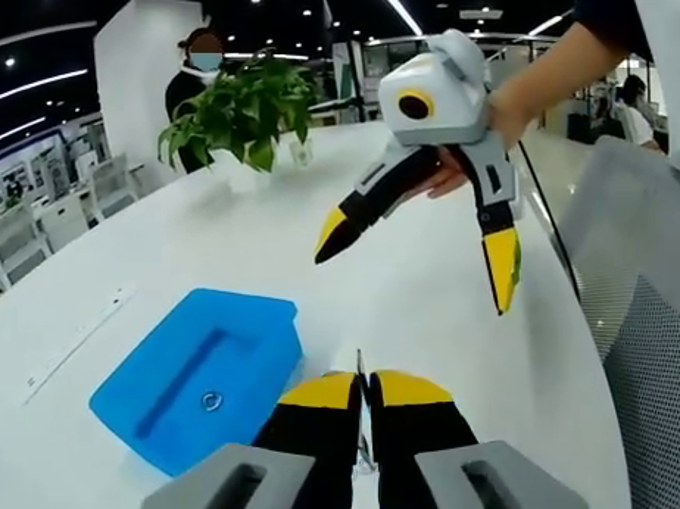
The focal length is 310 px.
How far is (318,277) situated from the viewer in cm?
37.2

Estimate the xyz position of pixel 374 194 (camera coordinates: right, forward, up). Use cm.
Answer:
(2.8, 24.8, 4.8)

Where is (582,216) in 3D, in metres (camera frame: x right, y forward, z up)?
(0.308, 0.306, 0.042)

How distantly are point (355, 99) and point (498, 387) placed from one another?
2046 mm

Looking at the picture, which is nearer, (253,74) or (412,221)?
(412,221)

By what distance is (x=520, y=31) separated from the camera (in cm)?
414.6

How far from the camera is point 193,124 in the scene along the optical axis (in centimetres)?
60.4

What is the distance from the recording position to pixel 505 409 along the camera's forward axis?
0.177m

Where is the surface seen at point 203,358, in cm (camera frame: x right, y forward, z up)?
(-13.2, 26.9, -10.2)

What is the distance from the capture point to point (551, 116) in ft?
13.420

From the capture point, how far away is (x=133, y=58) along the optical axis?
83.73 inches

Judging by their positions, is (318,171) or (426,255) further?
(318,171)

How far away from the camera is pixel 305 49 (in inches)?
178.35

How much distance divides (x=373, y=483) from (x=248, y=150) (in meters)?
0.630

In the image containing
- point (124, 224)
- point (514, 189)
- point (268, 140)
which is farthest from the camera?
point (124, 224)

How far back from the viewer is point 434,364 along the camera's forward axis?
23.0 centimetres

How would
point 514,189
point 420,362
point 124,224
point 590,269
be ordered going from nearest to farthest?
point 514,189 < point 420,362 < point 590,269 < point 124,224

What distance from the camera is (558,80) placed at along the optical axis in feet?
0.648

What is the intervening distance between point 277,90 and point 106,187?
2.427 meters

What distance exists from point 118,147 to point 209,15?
2.040 m

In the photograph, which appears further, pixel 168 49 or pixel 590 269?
pixel 168 49

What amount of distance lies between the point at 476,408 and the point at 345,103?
80.41 inches

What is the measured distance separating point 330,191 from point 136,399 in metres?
0.538
